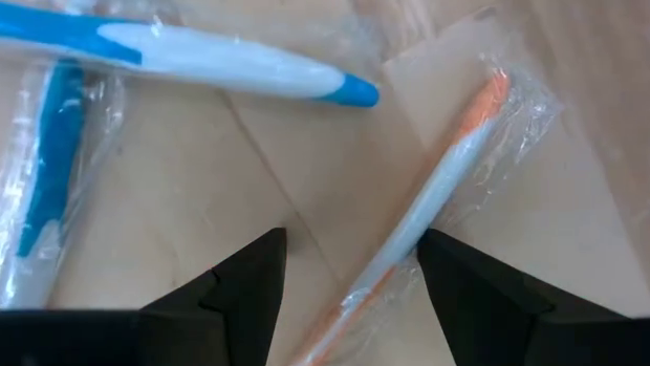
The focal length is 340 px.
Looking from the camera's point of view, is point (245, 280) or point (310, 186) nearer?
point (245, 280)

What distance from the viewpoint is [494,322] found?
6.9cm

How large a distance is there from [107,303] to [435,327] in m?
0.100

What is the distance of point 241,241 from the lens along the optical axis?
0.097 metres

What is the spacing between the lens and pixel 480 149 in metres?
0.091

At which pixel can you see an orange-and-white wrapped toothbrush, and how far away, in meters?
(433, 208), 0.093 meters

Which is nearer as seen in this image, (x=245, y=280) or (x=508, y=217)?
(x=245, y=280)

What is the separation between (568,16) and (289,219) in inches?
3.42

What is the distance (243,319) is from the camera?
67mm

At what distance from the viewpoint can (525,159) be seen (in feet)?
0.301

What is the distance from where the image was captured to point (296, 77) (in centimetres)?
7.7

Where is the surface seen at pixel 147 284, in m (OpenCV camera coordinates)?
(-0.053, 0.030, 0.100)

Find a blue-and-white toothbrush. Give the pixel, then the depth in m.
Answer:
[197,51], 0.075 m

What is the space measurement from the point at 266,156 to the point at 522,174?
2.73 inches

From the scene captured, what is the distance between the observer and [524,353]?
6.0 cm

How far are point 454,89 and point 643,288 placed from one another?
8.4cm

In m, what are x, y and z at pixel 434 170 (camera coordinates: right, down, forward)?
(0.029, -0.003, 0.092)

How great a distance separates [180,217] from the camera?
3.74 inches
